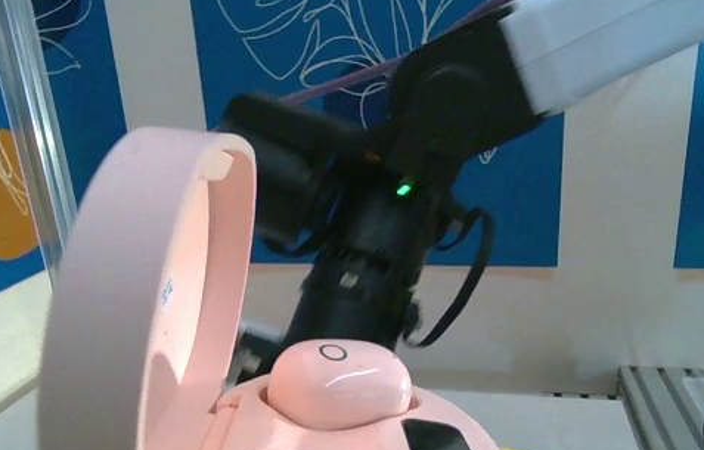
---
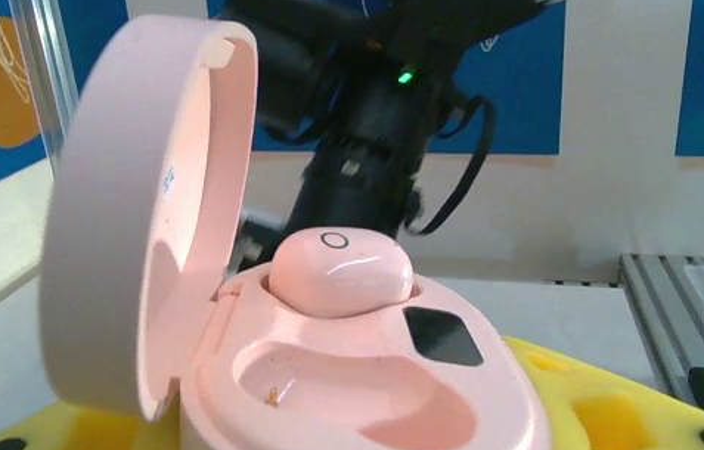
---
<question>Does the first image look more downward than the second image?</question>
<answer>No.</answer>
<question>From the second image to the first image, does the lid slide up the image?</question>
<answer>No.</answer>
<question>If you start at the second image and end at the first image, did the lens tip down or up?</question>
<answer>Up.</answer>
